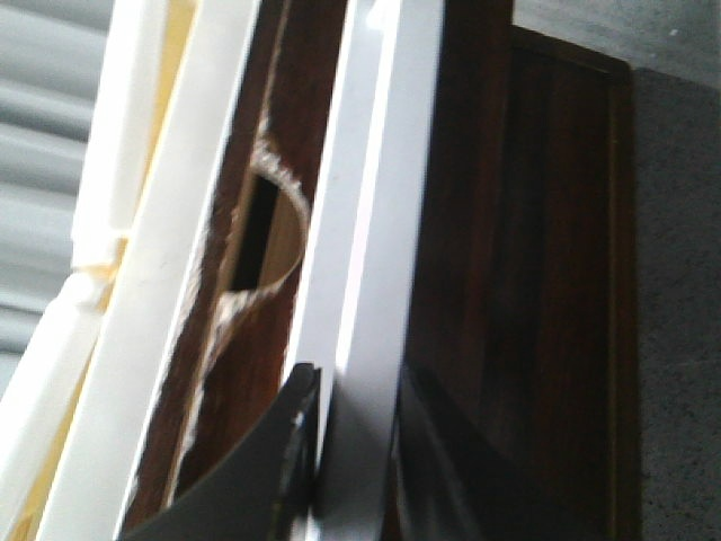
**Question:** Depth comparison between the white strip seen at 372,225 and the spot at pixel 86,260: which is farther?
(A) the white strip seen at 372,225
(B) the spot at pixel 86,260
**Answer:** B

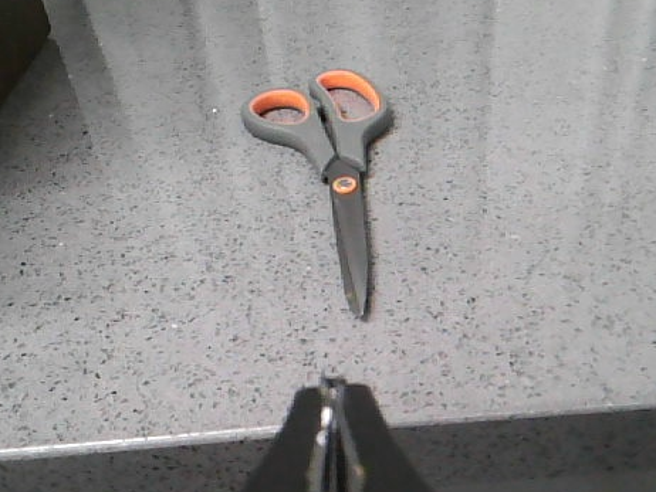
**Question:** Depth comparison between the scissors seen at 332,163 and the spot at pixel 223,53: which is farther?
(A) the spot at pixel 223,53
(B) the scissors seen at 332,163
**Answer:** A

